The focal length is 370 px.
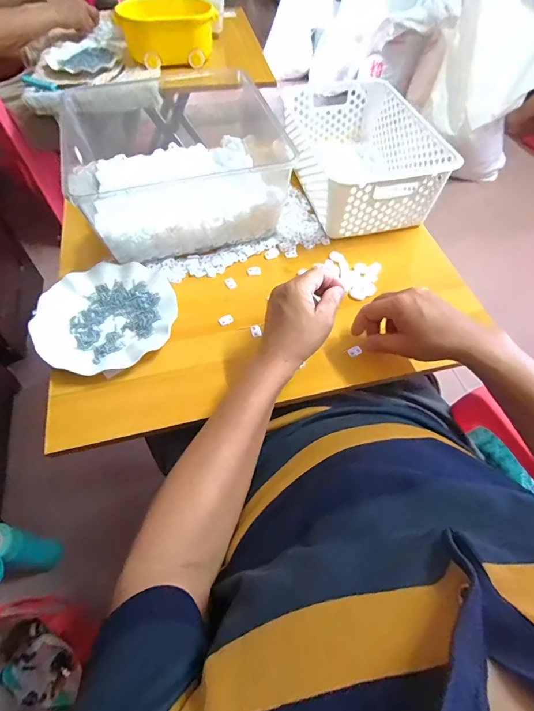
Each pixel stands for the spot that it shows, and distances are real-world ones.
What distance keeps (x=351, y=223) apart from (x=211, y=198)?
0.219 metres

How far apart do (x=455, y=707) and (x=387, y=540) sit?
0.352 feet

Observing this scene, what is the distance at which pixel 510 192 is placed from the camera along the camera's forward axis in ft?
5.113

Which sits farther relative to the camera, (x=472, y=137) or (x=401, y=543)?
(x=472, y=137)

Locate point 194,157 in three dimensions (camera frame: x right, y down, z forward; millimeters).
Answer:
(-131, -359, 678)

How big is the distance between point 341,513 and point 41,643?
0.748m

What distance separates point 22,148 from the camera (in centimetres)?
104.8

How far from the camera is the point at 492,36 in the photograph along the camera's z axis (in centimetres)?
126.1

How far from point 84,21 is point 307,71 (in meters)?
1.336

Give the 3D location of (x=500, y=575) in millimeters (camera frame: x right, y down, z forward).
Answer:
(117, 110, 187)

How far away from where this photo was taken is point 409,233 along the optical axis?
0.616m

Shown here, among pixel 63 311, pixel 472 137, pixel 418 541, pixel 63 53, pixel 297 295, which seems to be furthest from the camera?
pixel 472 137

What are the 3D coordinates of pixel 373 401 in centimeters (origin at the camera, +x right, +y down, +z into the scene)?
(14.8, 6.4, 51.6)

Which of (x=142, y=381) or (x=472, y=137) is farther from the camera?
(x=472, y=137)

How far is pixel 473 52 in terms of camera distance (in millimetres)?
1290

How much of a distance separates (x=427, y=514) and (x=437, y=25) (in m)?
2.003

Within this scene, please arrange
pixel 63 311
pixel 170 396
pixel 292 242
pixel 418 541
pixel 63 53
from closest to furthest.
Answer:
pixel 418 541 < pixel 170 396 < pixel 63 311 < pixel 292 242 < pixel 63 53

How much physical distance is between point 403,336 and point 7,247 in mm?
1102

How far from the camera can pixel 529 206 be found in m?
1.532

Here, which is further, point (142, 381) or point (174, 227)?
point (174, 227)

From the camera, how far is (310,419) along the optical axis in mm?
474

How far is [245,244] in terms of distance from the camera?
59.8 cm

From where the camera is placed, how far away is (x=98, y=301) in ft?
1.750
